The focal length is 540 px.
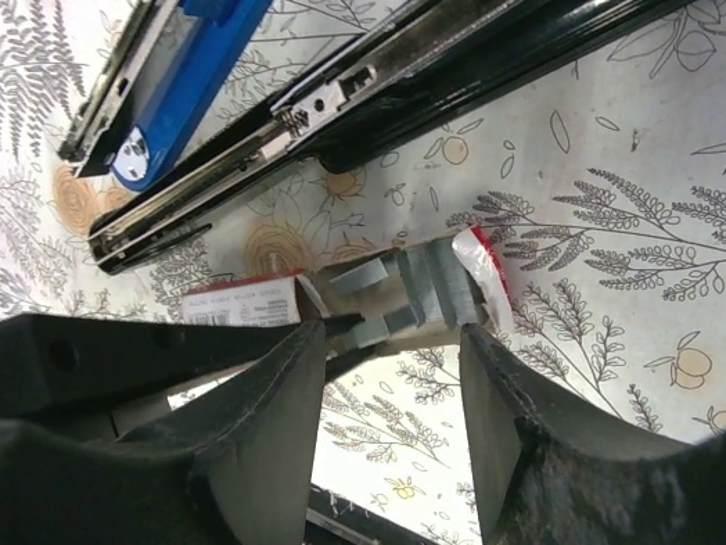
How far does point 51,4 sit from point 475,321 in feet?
0.847

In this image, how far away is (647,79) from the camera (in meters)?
0.143

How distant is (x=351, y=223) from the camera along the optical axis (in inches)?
8.31

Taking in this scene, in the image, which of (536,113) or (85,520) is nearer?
(85,520)

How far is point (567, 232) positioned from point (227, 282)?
152 mm

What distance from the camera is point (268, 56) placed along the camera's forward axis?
0.210 metres

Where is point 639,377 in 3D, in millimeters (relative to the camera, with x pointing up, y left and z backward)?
(-33, -88, -167)

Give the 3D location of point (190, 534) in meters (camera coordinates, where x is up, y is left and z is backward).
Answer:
(-0.028, 0.018, -0.059)

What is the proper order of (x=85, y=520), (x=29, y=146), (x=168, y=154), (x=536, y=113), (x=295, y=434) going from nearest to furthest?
(x=85, y=520), (x=295, y=434), (x=536, y=113), (x=168, y=154), (x=29, y=146)

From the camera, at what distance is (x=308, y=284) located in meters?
0.216

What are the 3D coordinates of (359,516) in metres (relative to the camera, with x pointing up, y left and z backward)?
(-0.126, 0.002, -0.281)

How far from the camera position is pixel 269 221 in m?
0.234

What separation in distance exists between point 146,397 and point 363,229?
0.322 ft

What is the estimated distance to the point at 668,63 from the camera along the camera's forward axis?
0.458 ft

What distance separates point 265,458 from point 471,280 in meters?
0.114

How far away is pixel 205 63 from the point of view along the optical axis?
0.217m

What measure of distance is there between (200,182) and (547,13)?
0.137 metres

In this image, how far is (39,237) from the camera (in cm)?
34.1

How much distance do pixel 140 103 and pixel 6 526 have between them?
0.220 m

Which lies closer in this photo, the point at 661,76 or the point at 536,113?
the point at 661,76

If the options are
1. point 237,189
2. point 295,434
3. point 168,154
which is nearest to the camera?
point 295,434

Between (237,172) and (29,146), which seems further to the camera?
(29,146)

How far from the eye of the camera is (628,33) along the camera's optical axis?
14.1 cm
